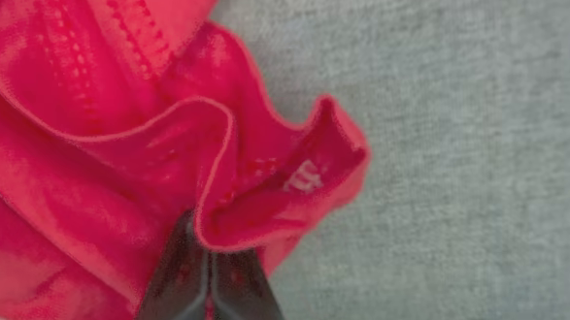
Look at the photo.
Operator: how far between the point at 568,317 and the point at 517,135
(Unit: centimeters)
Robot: ~4.5 cm
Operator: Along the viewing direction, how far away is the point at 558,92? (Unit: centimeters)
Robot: ~10.3 cm
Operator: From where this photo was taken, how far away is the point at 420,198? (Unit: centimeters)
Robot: ~11.0 cm
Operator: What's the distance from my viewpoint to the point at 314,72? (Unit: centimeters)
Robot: ~10.2 cm
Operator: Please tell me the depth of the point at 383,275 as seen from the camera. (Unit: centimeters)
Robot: ~11.6 cm
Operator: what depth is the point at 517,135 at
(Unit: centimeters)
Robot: ~10.6 cm
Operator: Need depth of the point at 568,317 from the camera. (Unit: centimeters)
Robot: ~11.7 cm
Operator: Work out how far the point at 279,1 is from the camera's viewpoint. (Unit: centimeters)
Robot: ~9.8 cm
